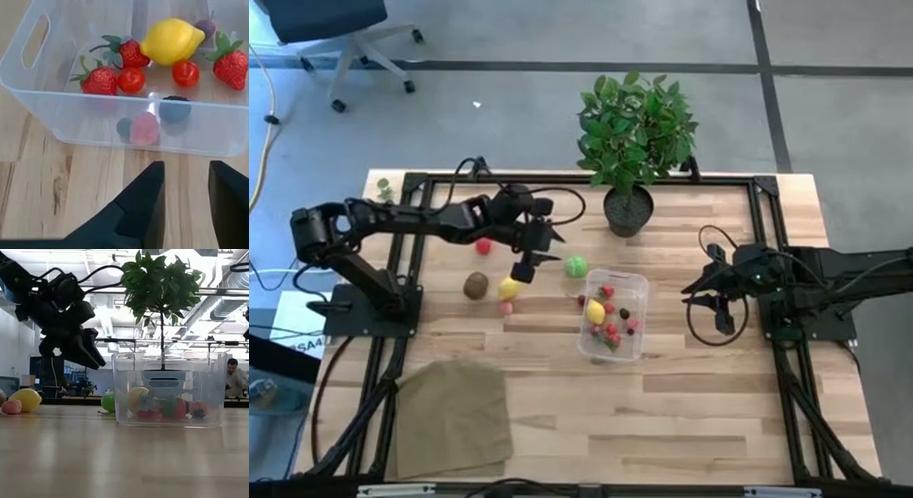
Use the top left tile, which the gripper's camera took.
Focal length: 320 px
the yellow lemon at x=172, y=40 aperture needed = 0.046 m
camera range to the yellow lemon at x=172, y=40 = 0.276 m
